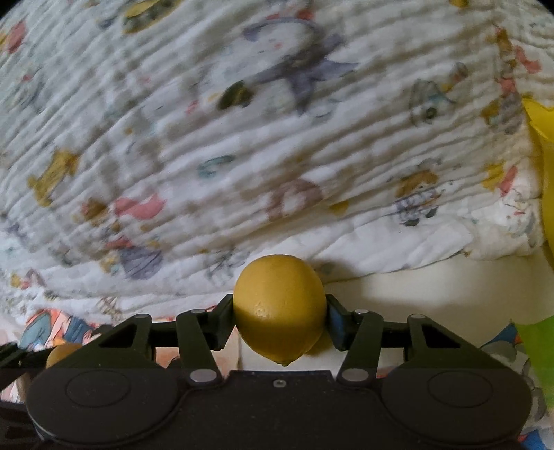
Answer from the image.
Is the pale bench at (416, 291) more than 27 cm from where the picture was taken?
No
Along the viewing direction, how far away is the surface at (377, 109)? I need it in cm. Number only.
11.9
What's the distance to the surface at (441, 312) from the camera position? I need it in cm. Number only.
13.3
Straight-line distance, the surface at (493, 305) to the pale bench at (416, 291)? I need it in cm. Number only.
5.7
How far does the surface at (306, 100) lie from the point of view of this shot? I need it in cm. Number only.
11.7
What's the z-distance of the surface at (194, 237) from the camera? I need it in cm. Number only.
17.0
